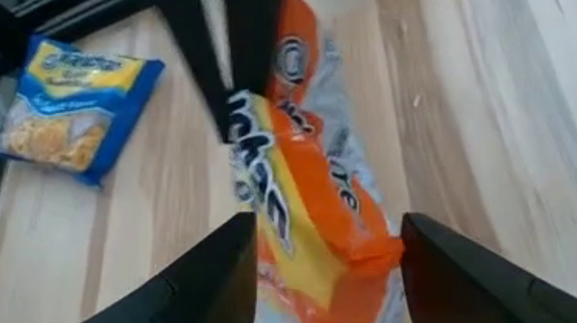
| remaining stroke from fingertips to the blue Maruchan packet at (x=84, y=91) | 29.6 cm |
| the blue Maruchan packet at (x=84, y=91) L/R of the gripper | left |
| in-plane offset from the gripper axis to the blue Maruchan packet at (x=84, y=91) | left: 17.3 cm / down: 4.2 cm |
